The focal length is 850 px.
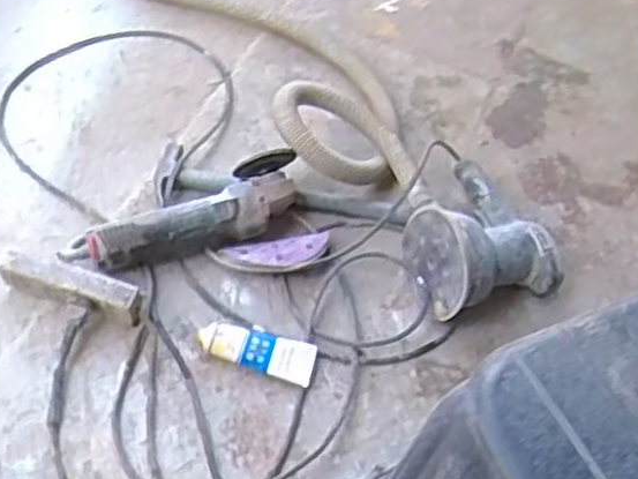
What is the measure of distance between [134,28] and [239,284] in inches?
21.64

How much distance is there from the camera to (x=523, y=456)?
1.989ft

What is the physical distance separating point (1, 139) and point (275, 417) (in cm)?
57.2

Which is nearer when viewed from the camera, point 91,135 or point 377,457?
point 377,457

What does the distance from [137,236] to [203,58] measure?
434mm

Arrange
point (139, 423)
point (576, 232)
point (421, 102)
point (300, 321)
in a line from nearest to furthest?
point (139, 423) → point (300, 321) → point (576, 232) → point (421, 102)

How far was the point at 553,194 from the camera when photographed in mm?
1247

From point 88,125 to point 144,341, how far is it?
394mm

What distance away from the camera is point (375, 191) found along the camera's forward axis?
1.210 m

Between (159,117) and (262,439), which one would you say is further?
(159,117)

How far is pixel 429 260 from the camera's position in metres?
1.047

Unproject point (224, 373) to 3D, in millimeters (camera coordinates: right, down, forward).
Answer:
(-110, 156, 990)

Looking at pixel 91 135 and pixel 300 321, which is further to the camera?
pixel 91 135

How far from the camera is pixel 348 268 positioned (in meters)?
1.101

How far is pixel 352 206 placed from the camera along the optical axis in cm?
112.5

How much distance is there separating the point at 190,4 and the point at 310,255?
1.870ft

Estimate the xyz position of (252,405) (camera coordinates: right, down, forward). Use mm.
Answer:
(-76, 189, 970)

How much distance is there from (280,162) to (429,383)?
1.146ft

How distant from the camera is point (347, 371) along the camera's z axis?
39.43 inches

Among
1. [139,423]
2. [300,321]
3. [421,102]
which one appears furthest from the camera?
[421,102]

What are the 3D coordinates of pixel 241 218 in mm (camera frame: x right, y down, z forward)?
(-97, -26, 1063)

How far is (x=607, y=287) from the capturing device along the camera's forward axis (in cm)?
112.9

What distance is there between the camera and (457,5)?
155.5 cm
